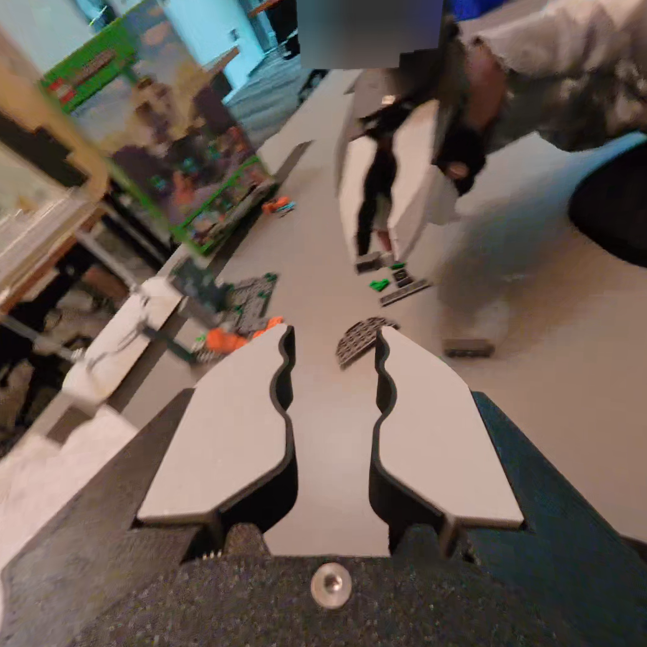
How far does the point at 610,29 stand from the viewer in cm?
22.1

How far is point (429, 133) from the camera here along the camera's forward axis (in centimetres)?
20.4

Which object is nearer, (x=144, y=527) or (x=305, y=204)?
(x=144, y=527)

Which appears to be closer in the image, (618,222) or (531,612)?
(531,612)

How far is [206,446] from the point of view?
74mm

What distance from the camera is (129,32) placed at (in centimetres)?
47.3

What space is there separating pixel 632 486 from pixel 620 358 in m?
0.077

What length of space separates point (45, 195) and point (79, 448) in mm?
314

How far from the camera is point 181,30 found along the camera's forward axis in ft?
16.459

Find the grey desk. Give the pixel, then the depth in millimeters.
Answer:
(587, 408), 189 millimeters

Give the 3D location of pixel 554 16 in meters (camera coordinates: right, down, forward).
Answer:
(0.154, -0.202, 0.238)

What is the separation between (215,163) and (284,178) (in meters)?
0.125

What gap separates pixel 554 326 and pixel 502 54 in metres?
0.185

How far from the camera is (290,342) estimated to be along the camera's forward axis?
0.405ft

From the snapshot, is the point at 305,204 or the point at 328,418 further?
the point at 305,204

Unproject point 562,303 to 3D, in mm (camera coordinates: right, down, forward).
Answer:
(172, -13, 238)

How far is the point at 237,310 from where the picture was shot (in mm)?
429

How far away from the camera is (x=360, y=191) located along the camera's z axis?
0.773 feet

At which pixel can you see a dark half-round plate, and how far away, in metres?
(359, 337), 0.306 metres
